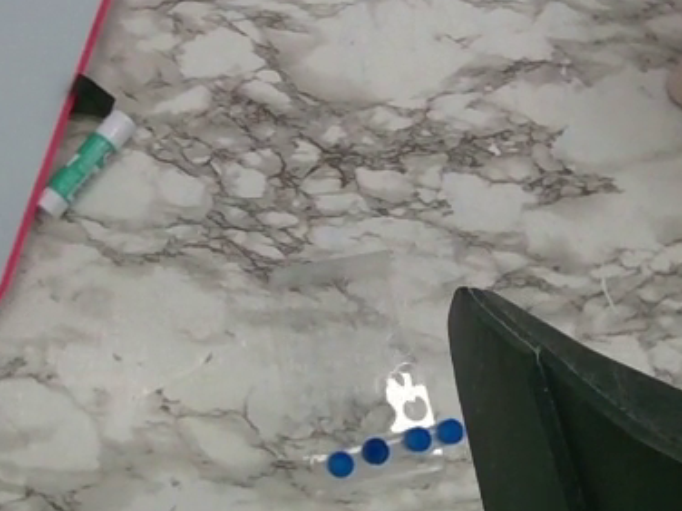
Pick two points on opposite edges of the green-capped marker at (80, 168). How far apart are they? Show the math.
True span ≈ 8.1 cm
Endpoints: (43, 211), (127, 116)
Apparent span = √((127 - 43)² + (211 - 116)²) = 127 px
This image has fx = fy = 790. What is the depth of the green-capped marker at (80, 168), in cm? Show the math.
Depth = focal length · true span / apparent span = 790 · 8.1 / 127 = 50.4 cm
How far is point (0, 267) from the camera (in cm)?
46.8
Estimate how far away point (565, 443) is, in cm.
9.8
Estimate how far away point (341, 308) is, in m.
0.498
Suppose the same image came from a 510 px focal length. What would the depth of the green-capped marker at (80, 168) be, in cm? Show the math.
Depth = focal length · true span / apparent span = 510 · 8.1 / 127 = 32.5 cm
